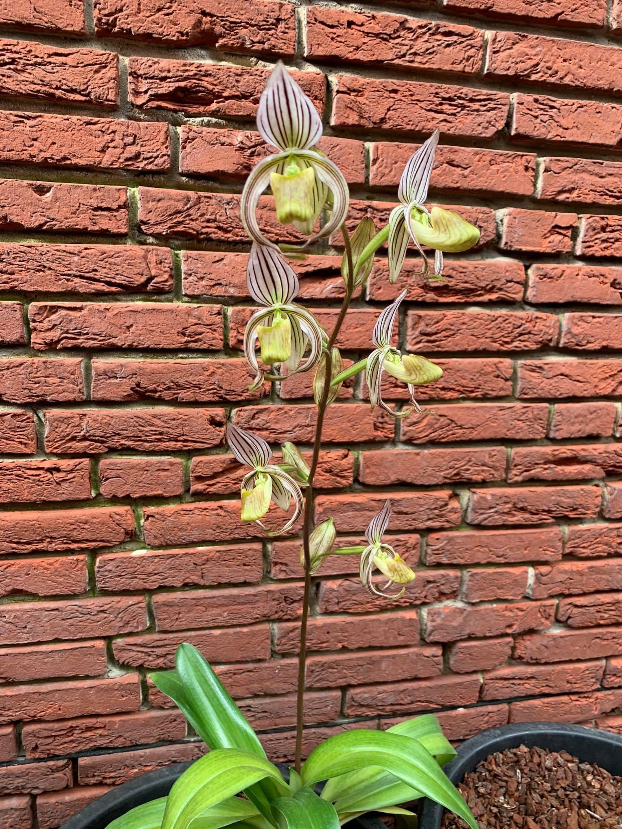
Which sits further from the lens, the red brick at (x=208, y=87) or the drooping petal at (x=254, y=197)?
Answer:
the red brick
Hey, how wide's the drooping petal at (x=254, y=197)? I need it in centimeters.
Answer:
1.2 centimeters
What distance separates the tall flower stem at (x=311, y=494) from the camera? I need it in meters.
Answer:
0.598 meters
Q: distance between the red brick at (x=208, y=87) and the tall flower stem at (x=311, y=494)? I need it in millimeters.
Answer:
449 millimeters
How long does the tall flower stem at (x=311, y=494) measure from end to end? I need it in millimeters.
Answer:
508 millimeters
